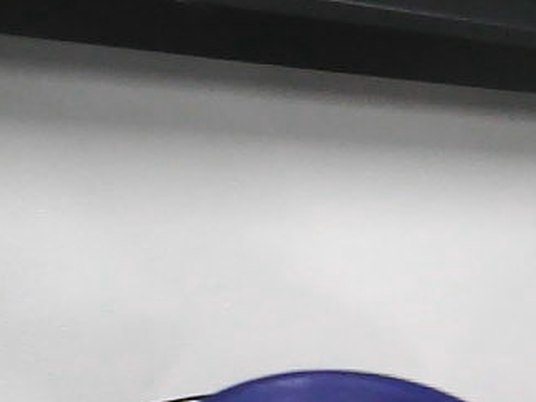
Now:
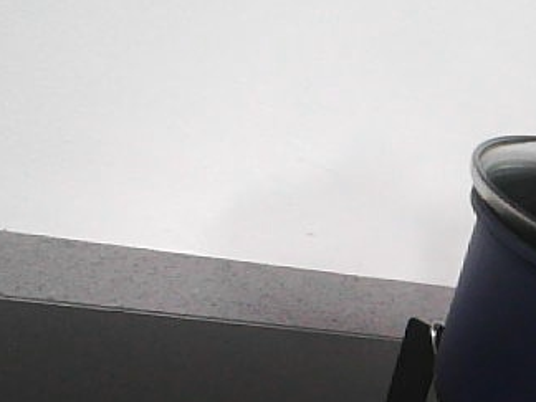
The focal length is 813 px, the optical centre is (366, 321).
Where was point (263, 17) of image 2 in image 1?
[3, 358]
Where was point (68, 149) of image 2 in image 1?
out of view
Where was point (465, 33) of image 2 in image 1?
[298, 319]
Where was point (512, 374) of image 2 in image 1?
out of view
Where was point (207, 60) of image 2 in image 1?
out of view
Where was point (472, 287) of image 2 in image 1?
out of view
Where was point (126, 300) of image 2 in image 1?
out of view
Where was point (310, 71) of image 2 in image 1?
out of view
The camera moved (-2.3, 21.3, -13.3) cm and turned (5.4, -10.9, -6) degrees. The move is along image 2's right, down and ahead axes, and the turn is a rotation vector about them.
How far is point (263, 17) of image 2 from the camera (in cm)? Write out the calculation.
Same point in image 1: (3, 358)
Lens distortion: small
Corrected for the turn = (3, 358) rotated by (-5.4, 10.9, 6) degrees = (168, 402)
Parallax in y = 402 - 17 = 385 px
Pixels from centre = 402 - 321 = 81 px
Depth = (focal length * move down - pixels from centre * move ahead) / parallax = (813 * 21.3 - 81 * (-13.3)) / 385 = (17316.9 - (-1077.3)) / 385 = 18394.2 / 385 = 47.8 cm
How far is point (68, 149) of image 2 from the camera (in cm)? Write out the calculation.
Same point in image 1: out of view, so can't triangulate
Depth by eye: about 49.4 cm
